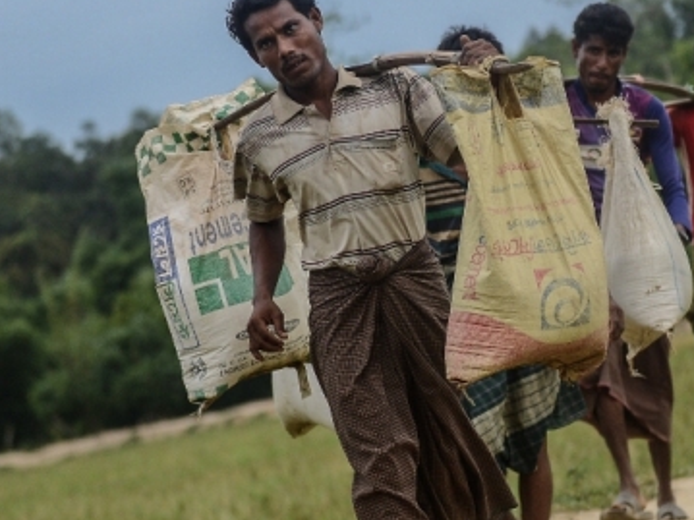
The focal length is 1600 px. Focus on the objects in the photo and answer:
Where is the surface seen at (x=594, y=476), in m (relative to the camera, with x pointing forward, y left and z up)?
(9.50, -1.47, -1.29)

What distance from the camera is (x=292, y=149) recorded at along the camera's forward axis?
14.5 ft

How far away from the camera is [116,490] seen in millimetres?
18423

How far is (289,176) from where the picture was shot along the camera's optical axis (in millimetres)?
4436

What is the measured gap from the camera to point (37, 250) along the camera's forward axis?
60149 millimetres

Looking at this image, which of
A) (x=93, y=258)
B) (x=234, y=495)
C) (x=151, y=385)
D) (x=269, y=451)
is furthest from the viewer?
(x=93, y=258)

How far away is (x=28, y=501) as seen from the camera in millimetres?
19231

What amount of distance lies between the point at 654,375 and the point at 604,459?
411cm

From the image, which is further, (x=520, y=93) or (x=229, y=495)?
(x=229, y=495)

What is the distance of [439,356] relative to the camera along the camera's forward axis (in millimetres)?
4467

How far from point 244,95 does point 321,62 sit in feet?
3.37

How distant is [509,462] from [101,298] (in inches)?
1715

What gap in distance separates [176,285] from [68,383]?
116 ft

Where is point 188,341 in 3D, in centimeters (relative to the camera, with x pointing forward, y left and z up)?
(508, 49, -25)

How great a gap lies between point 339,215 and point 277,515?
6.96m

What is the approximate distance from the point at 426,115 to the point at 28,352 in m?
37.8

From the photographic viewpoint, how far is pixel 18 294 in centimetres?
5800

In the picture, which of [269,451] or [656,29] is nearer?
[269,451]

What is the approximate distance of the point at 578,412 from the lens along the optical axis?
19.0 feet

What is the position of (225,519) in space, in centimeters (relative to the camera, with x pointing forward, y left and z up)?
(1149, 85, -183)

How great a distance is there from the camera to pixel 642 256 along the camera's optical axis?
5473mm

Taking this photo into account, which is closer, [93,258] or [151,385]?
[151,385]

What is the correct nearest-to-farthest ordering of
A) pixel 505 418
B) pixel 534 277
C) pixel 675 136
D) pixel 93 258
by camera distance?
pixel 534 277, pixel 505 418, pixel 675 136, pixel 93 258
